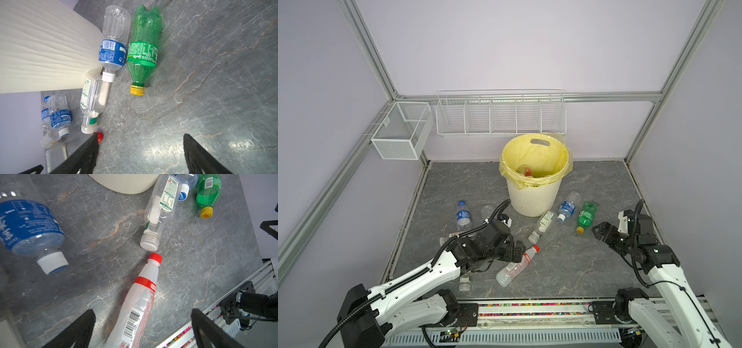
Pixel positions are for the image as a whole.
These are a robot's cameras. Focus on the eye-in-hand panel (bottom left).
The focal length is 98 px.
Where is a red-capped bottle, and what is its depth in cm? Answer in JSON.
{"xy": [148, 276], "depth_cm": 19.3}
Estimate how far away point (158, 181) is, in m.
0.221
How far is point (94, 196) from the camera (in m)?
0.210
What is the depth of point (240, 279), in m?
0.369
